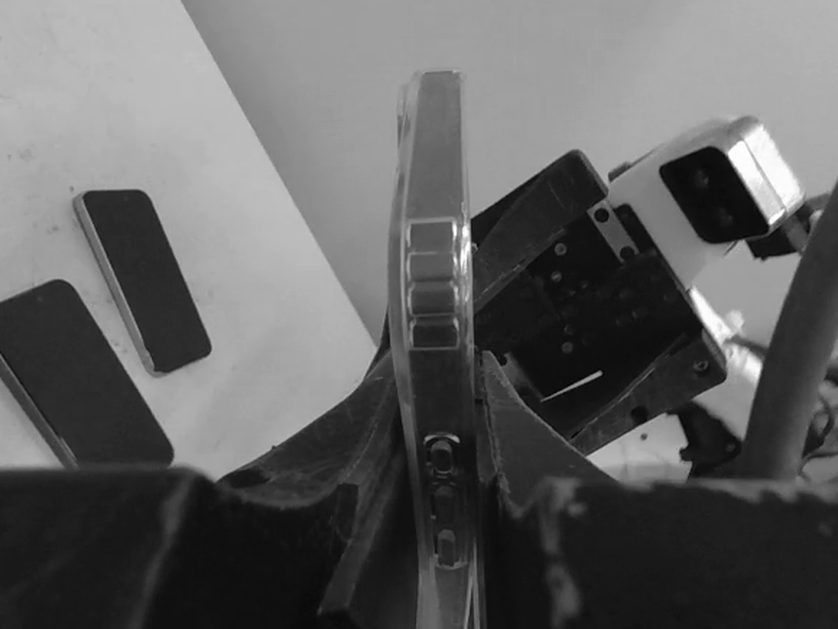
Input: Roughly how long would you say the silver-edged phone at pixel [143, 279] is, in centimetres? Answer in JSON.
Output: {"result_cm": 15}
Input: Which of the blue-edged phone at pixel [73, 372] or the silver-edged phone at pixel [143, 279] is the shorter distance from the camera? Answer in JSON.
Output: {"result": "blue-edged phone"}
